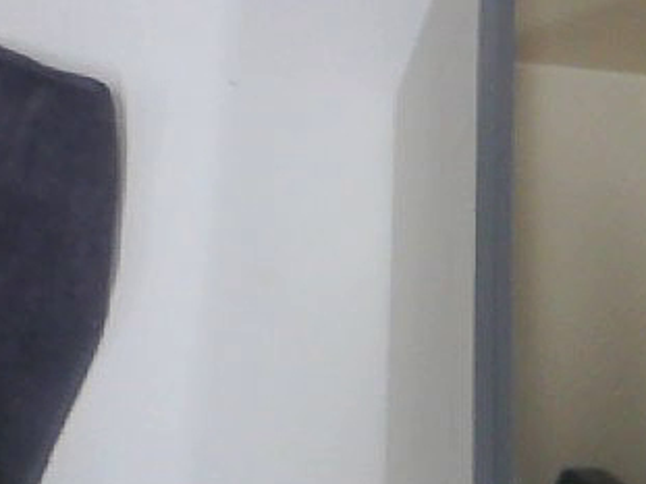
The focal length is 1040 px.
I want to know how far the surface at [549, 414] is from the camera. About 46.7 cm
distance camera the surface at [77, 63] About 45.8 cm
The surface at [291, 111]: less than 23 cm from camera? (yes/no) No
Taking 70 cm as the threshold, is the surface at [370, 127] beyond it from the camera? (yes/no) No
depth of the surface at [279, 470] About 42.7 cm
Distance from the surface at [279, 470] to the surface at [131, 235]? About 11.7 cm
